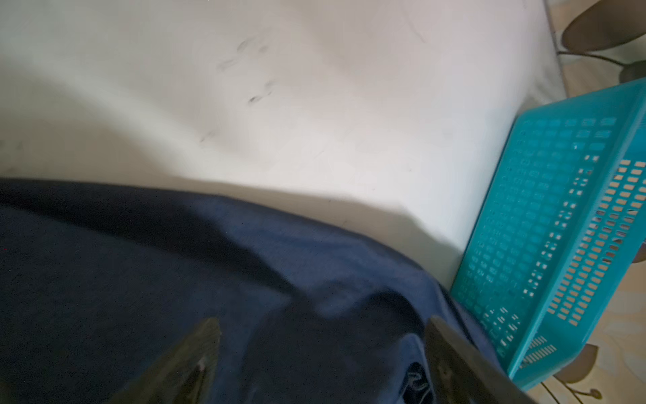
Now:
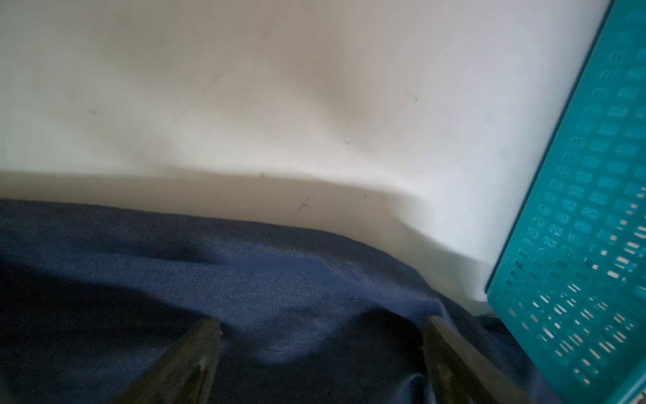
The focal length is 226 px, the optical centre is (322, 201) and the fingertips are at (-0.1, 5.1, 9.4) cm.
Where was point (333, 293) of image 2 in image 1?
[357, 274]
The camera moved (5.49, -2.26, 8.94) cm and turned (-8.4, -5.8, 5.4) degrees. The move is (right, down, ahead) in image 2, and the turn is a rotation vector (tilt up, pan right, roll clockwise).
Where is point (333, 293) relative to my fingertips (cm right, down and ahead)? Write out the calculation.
In image 1: (357, 274)
Lens distortion: small
Corrected for the turn = (357, 274) rotated by (8.4, 5.8, -5.4) degrees = (384, 235)
Parallax in y = 235 - 293 = -58 px
Pixels from centre = 235 - 201 = 34 px
Depth = (focal length * move down - pixels from centre * move ahead) / parallax = (226 * (-2.26) - 34 * 8.94) / (-58) = (-510.76 - 303.96) / (-58) = -814.72 / (-58) = 14.0 cm
Right of the camera: about 0.7 cm
Down from the camera: about 5.4 cm
From the fingertips = (right, down, depth) - fingertips = (0.7, 5.4, 14.0) - (-0.1, 5.1, 9.4) = (0.8, 0.3, 4.6) cm
Would closing now pinch that exact spot? no
